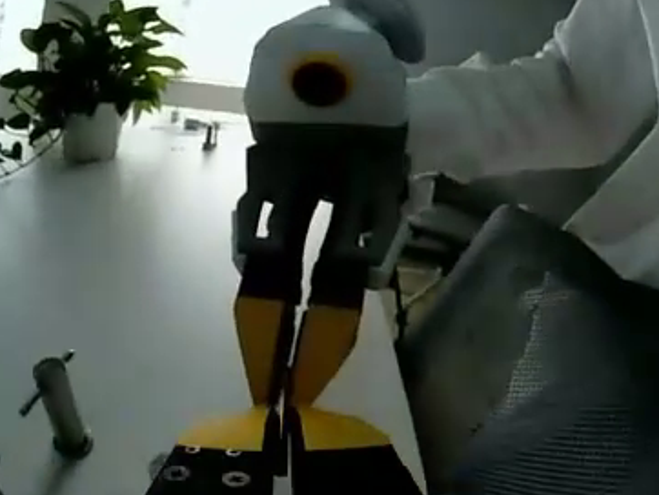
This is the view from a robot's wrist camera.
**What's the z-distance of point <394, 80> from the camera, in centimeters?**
15.8 cm

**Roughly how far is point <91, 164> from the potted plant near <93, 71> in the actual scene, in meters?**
0.200 m

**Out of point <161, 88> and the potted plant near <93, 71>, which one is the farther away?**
Point <161, 88>

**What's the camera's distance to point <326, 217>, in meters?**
0.635 m

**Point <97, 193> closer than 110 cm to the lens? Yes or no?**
Yes

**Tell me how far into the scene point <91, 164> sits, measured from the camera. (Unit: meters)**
0.679 m

